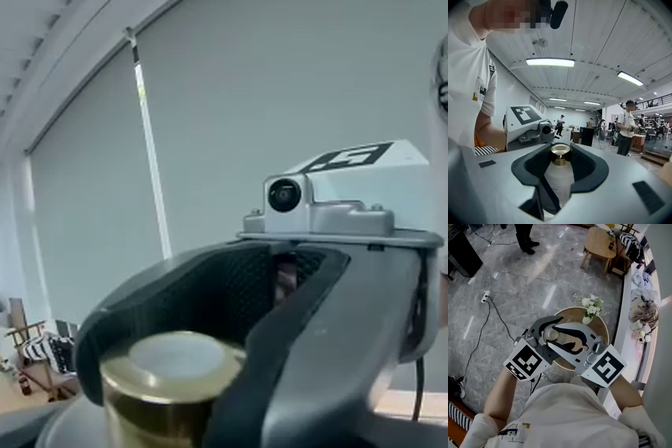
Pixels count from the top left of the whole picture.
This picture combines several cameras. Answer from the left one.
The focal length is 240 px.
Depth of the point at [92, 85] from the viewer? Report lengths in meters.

1.496 m.

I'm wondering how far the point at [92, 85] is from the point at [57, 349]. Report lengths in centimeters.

187.8 cm.

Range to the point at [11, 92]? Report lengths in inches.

61.7 in.

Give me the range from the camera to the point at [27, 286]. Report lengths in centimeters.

183.1 cm.

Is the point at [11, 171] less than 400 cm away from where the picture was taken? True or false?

True.

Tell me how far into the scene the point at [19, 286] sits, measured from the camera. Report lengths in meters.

1.893 m.

